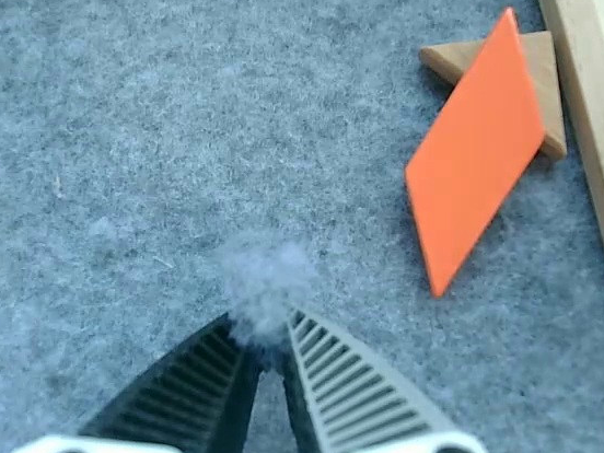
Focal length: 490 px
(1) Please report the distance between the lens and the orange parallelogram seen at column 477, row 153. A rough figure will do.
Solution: 12 cm
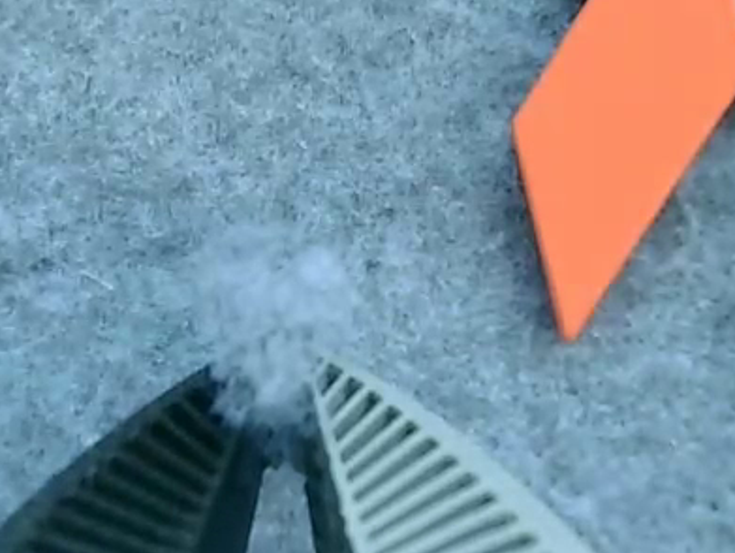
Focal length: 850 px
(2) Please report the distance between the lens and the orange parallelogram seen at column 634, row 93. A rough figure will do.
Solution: 12 cm
